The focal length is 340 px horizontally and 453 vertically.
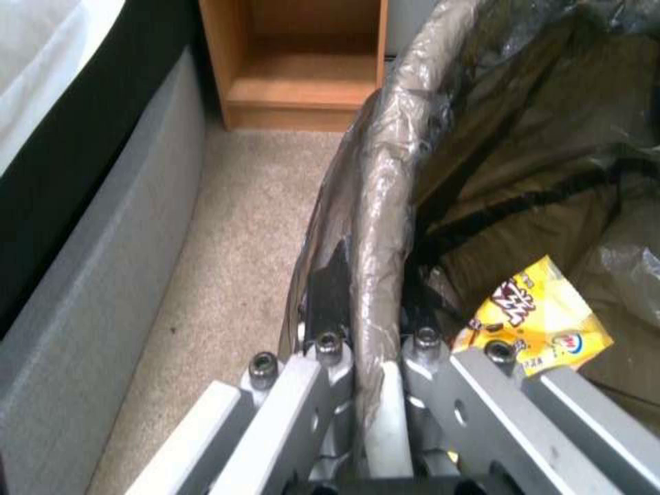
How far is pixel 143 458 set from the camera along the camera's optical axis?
49.2cm

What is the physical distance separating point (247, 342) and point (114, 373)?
20.2 centimetres

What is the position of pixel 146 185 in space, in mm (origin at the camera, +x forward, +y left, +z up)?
(563, 307, 82)

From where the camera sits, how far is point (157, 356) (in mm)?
574

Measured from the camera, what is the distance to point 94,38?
1.288ft

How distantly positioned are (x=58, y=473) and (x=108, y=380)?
0.101 metres

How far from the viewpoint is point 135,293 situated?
1.788ft

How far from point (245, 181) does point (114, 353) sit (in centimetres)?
39.4

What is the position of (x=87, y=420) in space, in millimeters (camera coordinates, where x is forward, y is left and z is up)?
(459, 333, -176)

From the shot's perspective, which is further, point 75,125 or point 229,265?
point 229,265

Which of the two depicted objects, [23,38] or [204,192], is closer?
[23,38]

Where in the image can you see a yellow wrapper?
(540, 313)

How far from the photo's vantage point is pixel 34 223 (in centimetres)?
39.2

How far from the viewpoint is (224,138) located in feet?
2.866

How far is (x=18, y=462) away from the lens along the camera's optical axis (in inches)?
14.50

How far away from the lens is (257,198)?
763 millimetres

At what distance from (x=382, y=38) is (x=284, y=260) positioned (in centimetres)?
55.5

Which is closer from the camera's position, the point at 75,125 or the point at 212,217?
the point at 75,125
